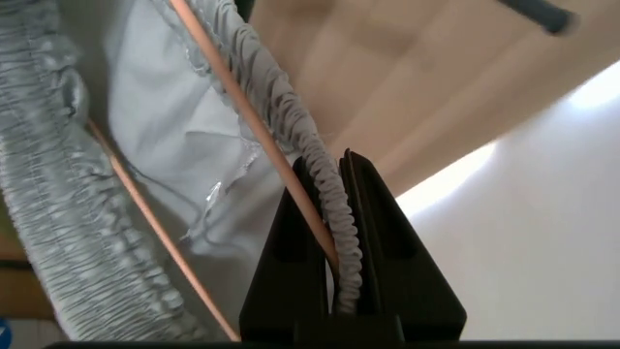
Looking through the camera, the point at (337, 130) is about 108.6 cm away.
